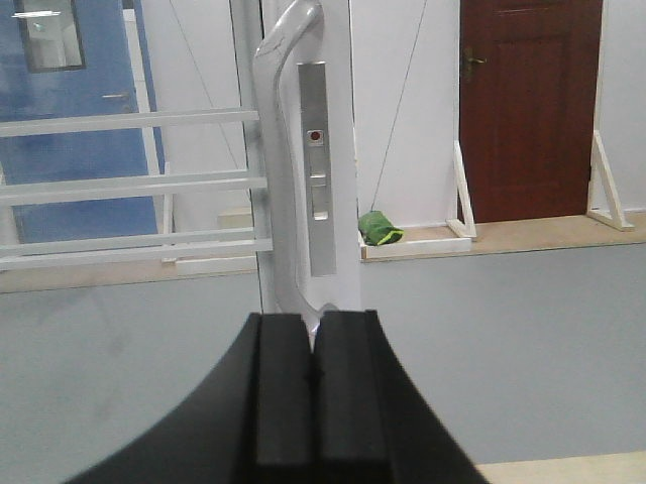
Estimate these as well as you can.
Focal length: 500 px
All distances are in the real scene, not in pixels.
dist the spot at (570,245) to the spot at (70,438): 2506 mm
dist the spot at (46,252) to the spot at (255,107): 268 mm
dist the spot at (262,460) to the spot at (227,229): 443 mm
